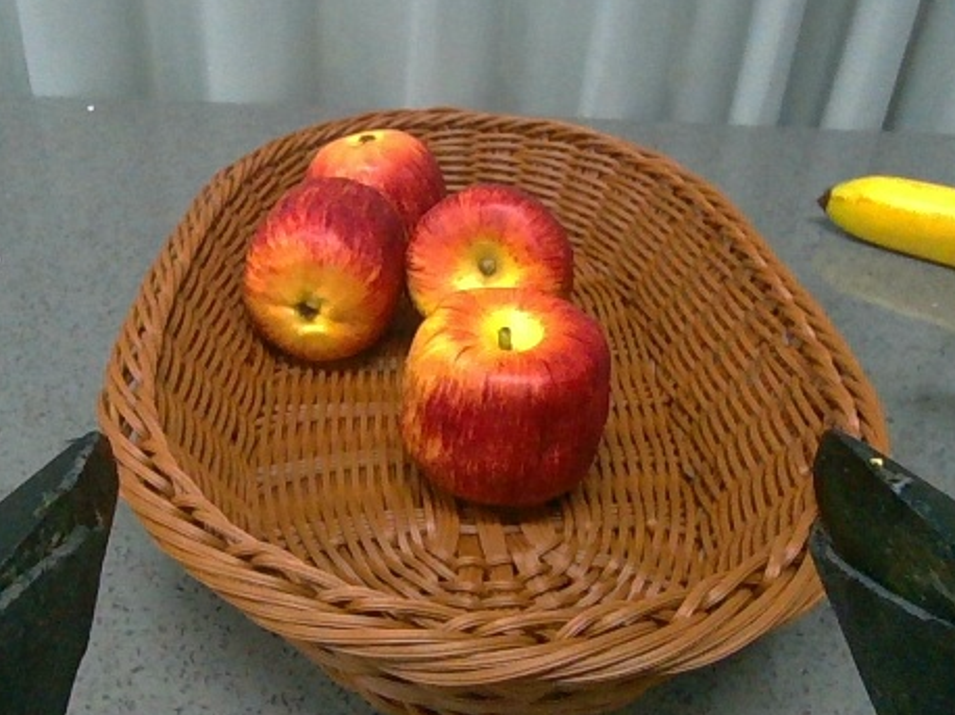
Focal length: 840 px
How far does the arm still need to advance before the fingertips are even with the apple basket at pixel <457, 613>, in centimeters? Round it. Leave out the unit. 4
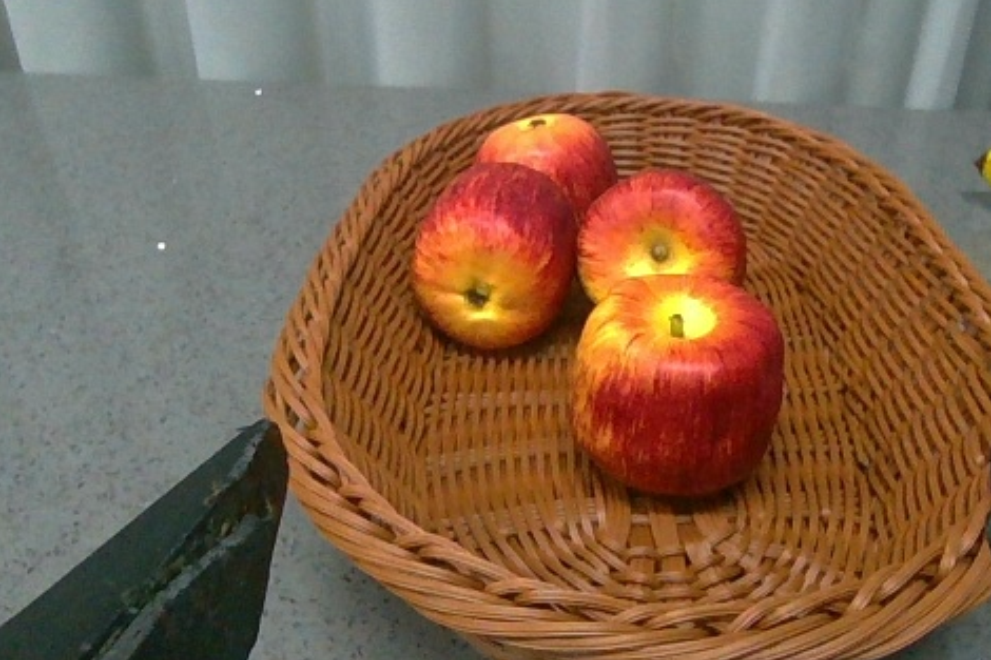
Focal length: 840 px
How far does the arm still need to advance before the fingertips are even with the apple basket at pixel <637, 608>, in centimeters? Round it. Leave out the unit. 4
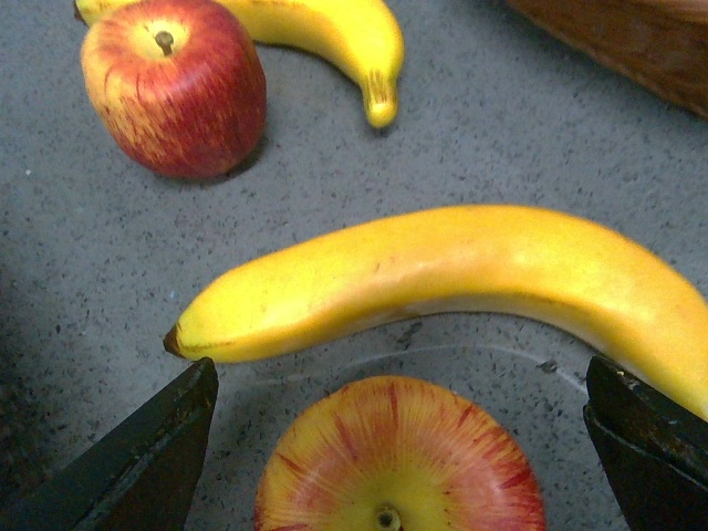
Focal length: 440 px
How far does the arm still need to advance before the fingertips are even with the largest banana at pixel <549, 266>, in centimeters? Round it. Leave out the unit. 5
